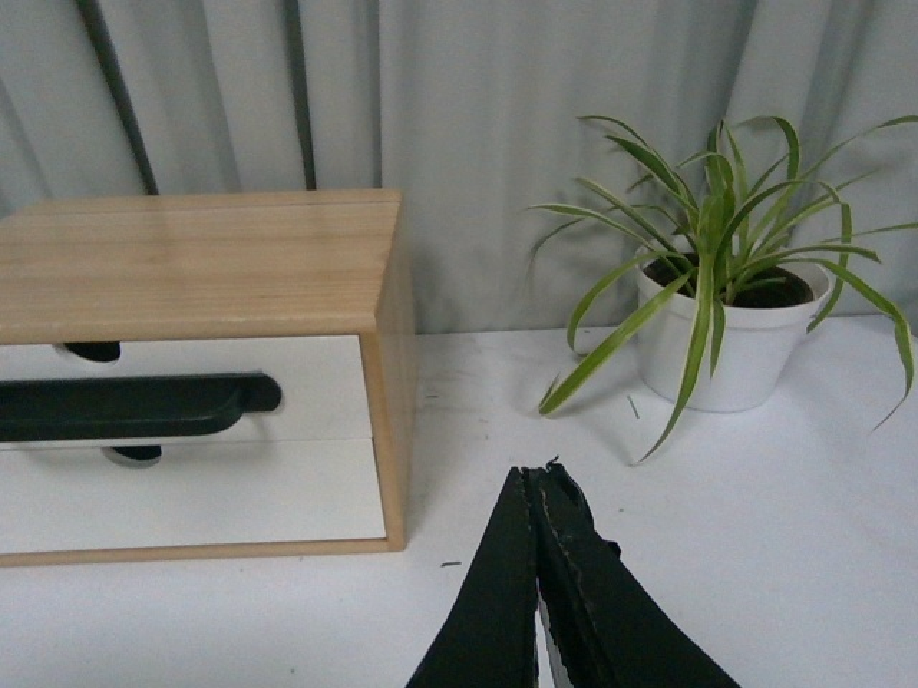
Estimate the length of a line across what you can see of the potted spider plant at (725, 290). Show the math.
Real span ≈ 28.1 cm
Edge pixels: (725, 123), (725, 410)
Span in pixels = 410 - 123 = 287 px
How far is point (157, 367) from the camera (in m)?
0.34
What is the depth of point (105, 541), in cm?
42.1
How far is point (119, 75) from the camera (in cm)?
53.7
